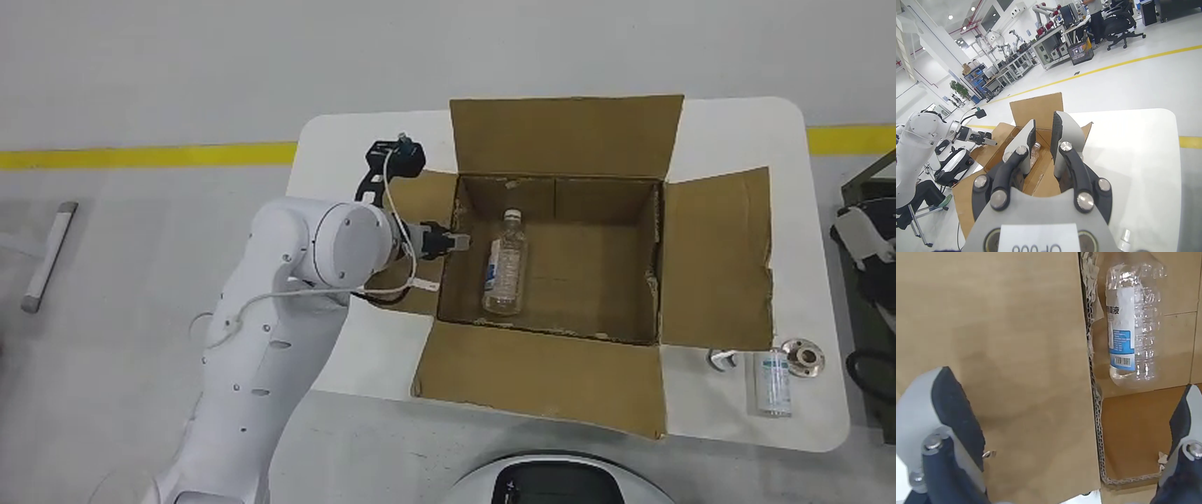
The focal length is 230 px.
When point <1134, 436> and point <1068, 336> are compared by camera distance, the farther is point <1134, 436>.
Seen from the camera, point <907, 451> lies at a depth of 8.9 centimeters.
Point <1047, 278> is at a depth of 12.7 centimeters.
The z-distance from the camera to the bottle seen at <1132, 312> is 23.4 centimeters.
